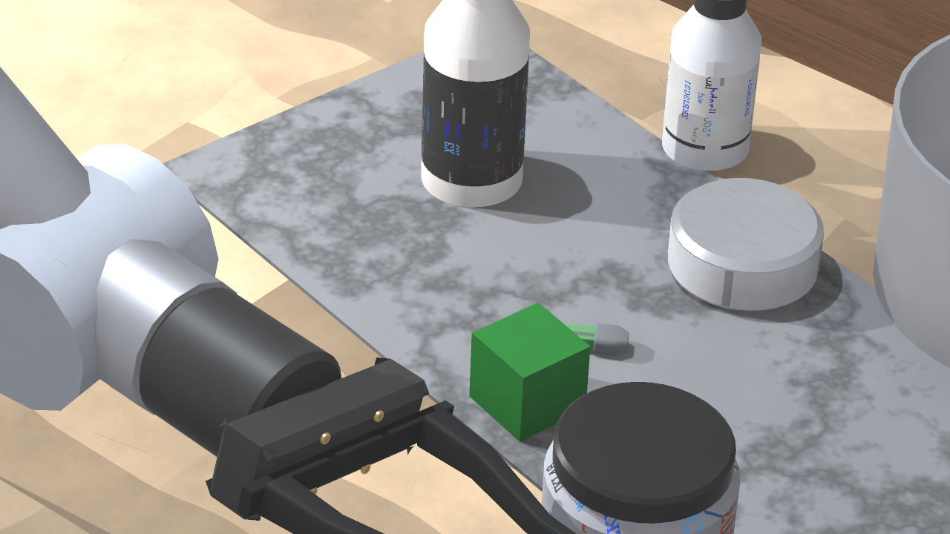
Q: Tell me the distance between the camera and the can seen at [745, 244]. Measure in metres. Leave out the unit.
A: 1.48
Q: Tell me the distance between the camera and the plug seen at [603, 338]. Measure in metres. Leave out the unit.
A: 1.45
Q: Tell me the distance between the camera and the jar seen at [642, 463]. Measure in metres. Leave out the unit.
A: 1.18
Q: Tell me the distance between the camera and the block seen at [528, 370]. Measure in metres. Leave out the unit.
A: 1.37
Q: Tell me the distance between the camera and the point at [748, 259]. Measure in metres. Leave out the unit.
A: 1.47
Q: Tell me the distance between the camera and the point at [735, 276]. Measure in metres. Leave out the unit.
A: 1.47
